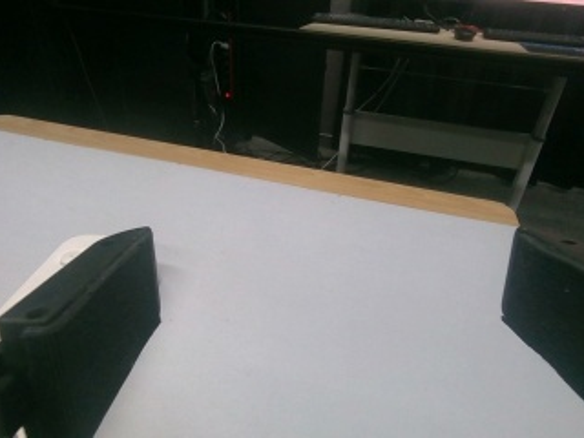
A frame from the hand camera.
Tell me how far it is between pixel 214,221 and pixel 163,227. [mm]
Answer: 48 millimeters.
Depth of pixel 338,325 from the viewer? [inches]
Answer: 11.0 inches.
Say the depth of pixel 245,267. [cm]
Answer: 32.8 centimeters.
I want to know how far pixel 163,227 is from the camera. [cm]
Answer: 36.9 centimeters.
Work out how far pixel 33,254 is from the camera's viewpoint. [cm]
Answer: 32.0 centimeters.
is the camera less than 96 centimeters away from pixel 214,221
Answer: Yes.
